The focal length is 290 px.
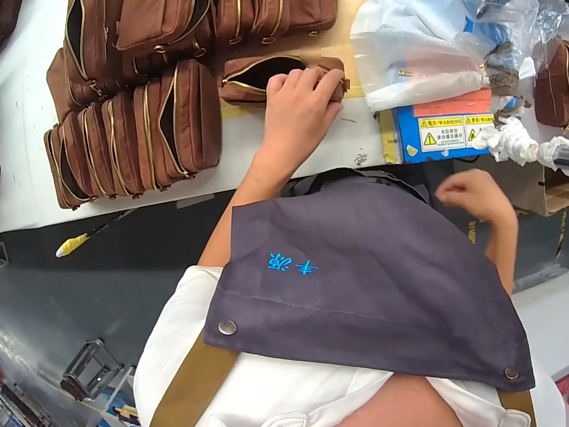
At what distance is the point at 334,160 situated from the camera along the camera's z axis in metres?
0.511

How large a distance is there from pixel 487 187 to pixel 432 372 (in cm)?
32.5

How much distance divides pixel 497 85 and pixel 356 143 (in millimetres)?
275

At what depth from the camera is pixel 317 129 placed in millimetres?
340

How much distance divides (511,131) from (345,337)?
1.015 feet

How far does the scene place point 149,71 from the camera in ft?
1.357

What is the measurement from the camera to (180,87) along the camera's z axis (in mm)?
395

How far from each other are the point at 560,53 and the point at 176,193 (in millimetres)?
814

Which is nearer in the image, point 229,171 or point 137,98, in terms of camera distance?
point 137,98

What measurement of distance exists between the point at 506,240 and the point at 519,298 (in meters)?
1.263

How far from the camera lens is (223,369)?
0.171 meters

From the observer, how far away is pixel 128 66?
390 mm

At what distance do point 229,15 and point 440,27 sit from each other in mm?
338

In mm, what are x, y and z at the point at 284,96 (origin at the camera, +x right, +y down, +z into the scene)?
(-3, -143, 330)

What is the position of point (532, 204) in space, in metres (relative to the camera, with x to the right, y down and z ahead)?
(0.718, -0.011, 0.599)

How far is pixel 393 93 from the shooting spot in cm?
39.7

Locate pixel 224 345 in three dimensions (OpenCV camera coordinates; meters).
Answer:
(-0.041, 0.084, 0.167)

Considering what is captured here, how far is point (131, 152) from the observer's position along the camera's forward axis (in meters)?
0.439

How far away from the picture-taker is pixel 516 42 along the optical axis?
32.2 centimetres
